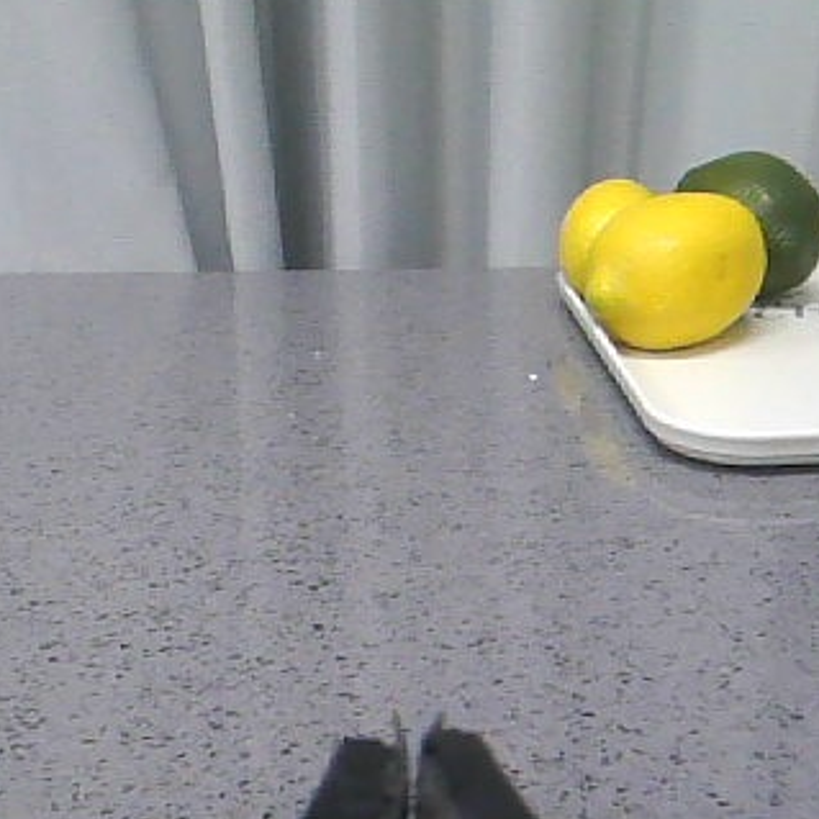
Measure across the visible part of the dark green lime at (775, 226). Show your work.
Physical size ≈ 6.8 cm
Edges: (721, 158), (810, 271)
Apparent size = sqrt((810 - 721)^2 + (271 - 158)^2) = 144 px
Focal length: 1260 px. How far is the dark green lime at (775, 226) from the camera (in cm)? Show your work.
Depth = focal length * physical size / apparent size = 1260 * 6.8 / 144 = 59.5 cm
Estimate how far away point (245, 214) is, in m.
0.698
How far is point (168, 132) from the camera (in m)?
0.690
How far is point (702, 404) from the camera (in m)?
0.467
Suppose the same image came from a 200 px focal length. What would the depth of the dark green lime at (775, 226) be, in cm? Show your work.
Depth = focal length * physical size / apparent size = 200 * 6.8 / 144 = 9.4 cm
